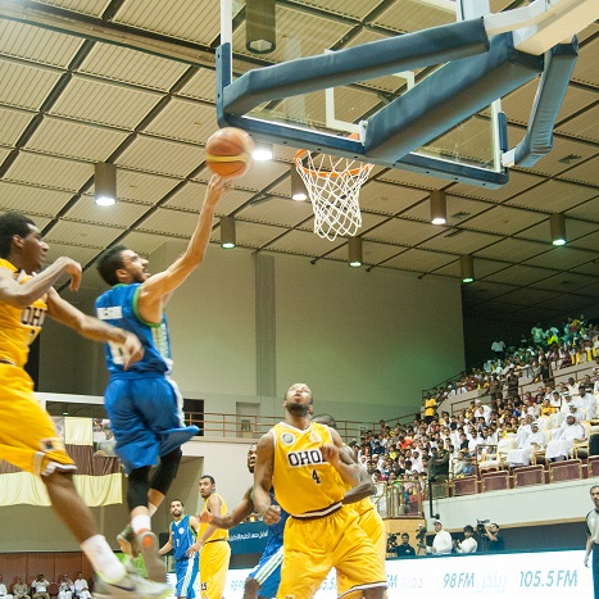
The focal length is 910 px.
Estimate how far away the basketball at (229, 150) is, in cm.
494.5
